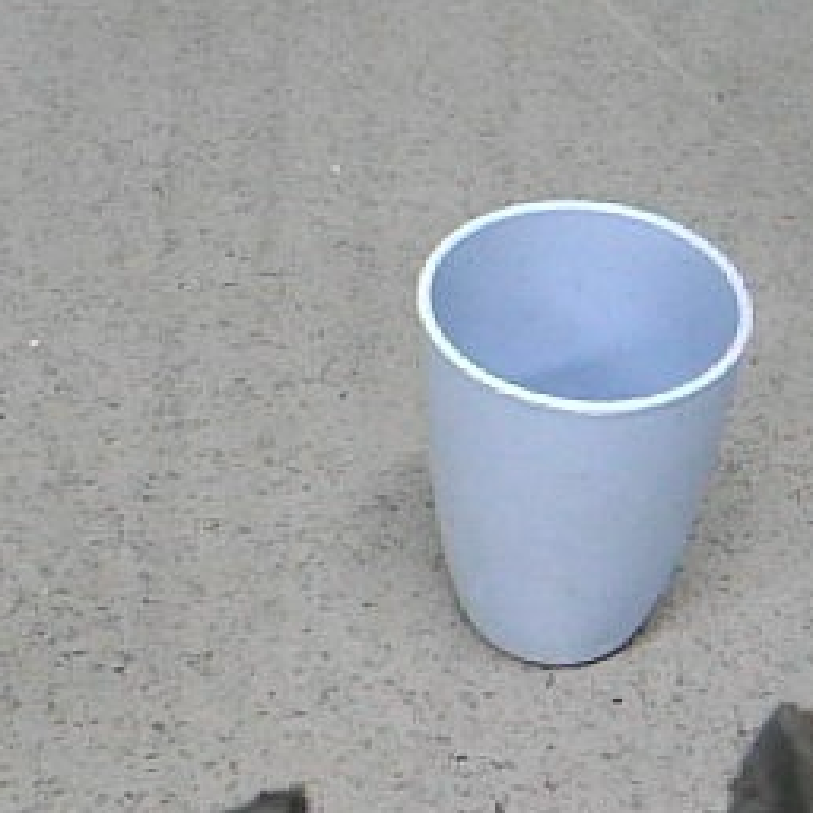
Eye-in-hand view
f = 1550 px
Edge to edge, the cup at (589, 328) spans 2.7 in.
